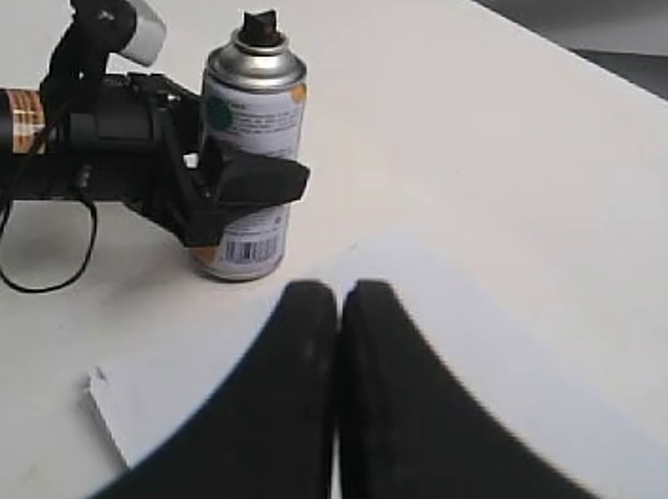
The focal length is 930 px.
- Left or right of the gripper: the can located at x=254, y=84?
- I'd say left.
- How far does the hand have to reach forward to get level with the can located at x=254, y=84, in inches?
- Approx. 13.8 in.
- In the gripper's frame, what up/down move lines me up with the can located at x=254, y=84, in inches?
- It's 2.6 in down.
